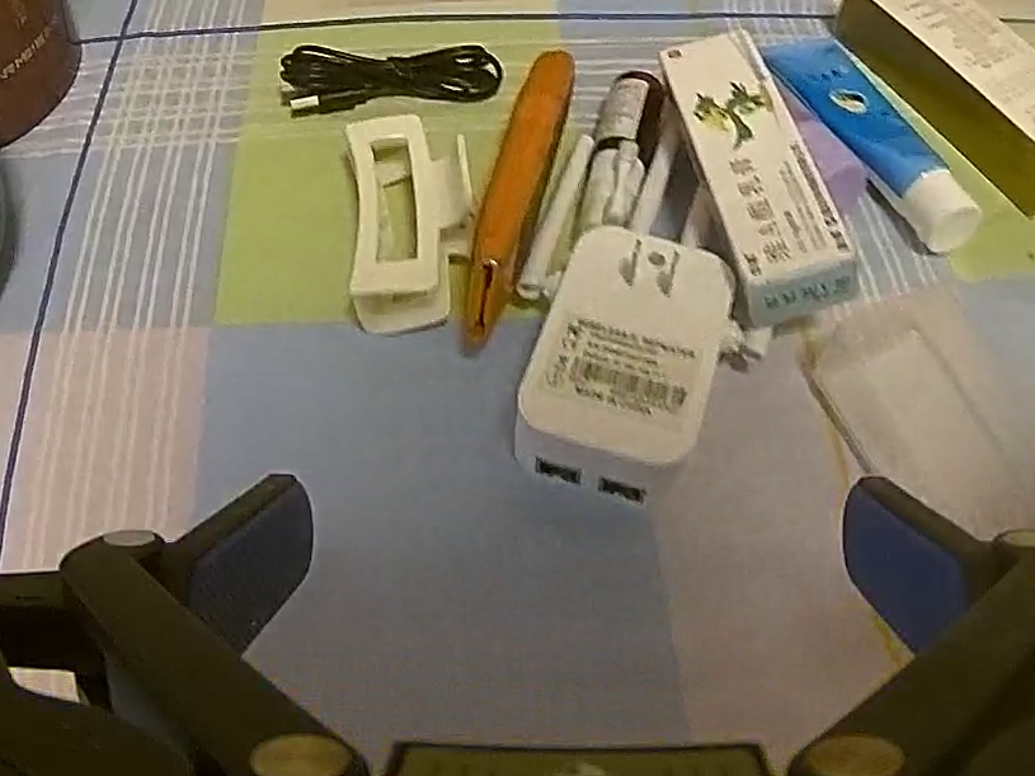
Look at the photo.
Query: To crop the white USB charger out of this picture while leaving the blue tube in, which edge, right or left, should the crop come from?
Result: Left
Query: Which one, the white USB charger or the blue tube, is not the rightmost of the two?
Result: The white USB charger
